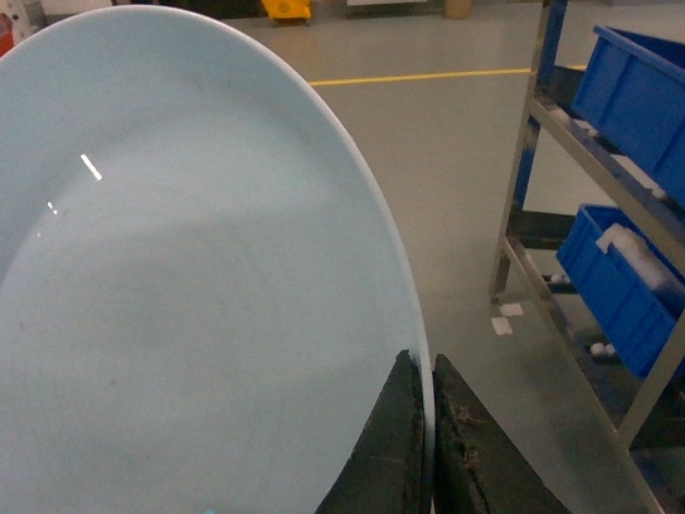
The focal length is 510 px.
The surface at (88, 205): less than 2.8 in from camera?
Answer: no
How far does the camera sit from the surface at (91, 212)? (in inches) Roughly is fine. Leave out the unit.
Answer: 6
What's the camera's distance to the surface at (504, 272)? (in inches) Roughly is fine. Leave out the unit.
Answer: 58
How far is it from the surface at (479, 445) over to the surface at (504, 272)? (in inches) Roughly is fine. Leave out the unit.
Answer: 59
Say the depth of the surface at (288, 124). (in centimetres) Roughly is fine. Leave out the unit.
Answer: 11
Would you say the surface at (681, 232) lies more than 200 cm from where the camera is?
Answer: no
